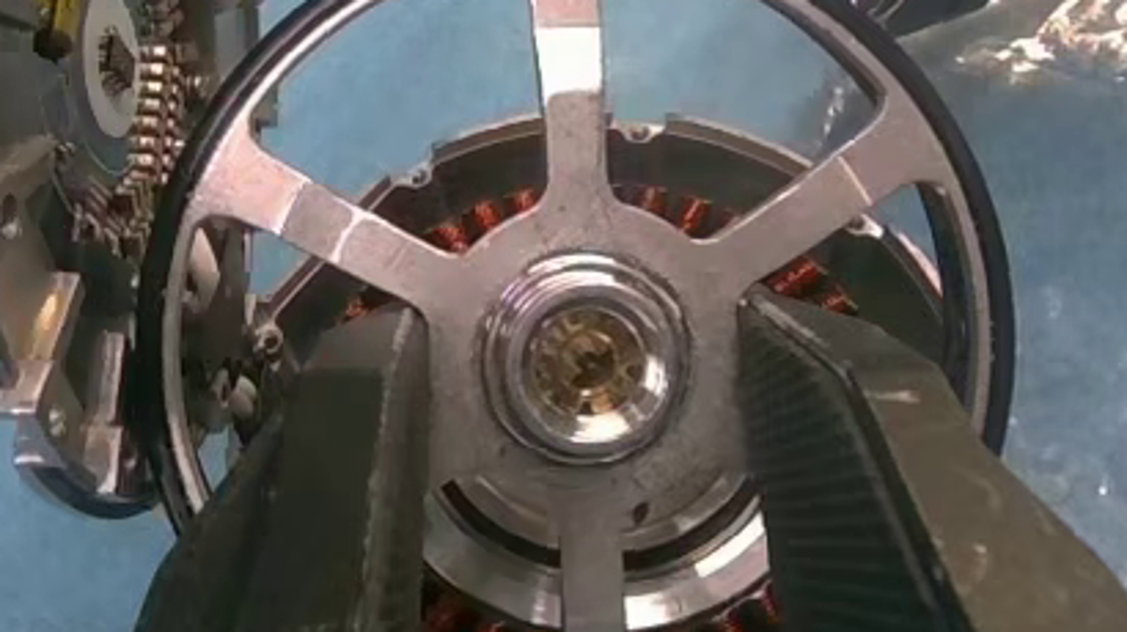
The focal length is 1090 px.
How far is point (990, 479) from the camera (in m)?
0.07
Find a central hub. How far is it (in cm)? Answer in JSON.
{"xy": [584, 336], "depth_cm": 9.7}
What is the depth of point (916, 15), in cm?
16.7
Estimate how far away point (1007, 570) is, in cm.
6.1
